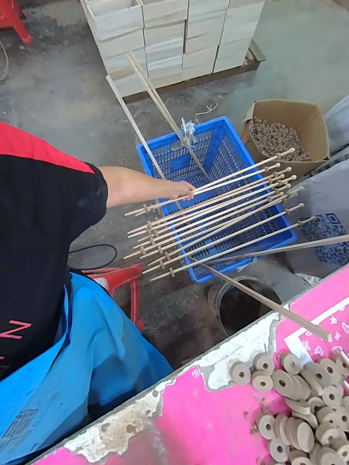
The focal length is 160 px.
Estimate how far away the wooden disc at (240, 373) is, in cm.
30.3
